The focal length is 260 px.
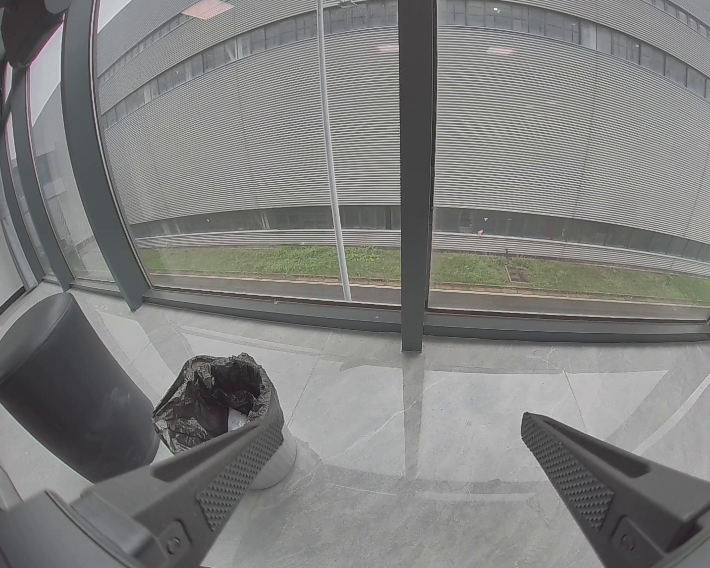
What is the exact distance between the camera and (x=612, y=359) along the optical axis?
1.899ft

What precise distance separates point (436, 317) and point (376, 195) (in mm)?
438

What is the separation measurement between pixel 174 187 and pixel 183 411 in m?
0.836

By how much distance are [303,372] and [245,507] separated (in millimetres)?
408

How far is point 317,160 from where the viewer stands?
0.691m

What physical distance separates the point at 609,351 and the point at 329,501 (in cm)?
98.8

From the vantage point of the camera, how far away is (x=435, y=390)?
65.2 centimetres

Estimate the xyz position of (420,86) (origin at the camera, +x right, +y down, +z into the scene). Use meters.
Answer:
(0.113, -0.385, 0.412)

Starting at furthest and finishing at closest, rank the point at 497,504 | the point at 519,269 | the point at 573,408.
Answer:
the point at 519,269
the point at 573,408
the point at 497,504

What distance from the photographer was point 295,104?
625 millimetres

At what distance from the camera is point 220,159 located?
0.763 m

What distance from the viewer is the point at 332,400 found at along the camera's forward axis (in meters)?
0.673

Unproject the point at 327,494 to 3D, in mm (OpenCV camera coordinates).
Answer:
(-77, 457, 461)

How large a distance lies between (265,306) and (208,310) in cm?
31.0

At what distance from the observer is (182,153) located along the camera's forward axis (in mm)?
786

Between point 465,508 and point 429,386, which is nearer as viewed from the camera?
point 465,508

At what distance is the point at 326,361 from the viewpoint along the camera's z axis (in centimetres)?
79.7

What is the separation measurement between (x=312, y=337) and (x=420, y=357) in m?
0.381

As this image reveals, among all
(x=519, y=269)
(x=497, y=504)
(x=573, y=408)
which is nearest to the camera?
(x=497, y=504)

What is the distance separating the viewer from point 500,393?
1.967 feet

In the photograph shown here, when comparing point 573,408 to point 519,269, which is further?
point 519,269

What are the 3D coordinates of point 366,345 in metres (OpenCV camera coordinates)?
(0.036, 0.204, 0.836)
